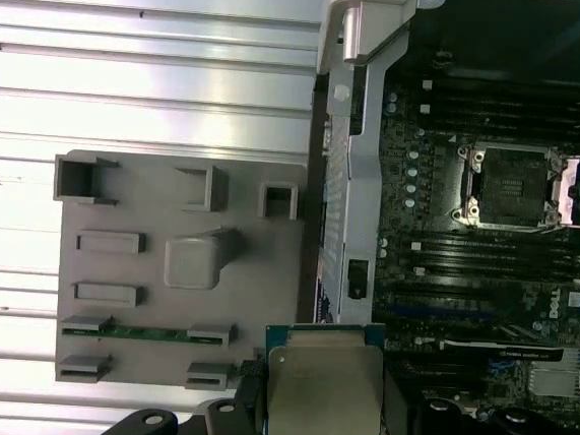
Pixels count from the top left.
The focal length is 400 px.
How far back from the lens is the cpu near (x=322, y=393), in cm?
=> 14.4
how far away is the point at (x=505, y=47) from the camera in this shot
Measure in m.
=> 0.287
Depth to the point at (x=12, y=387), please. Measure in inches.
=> 14.7
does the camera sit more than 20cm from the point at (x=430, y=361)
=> yes
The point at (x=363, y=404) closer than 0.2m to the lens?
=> yes
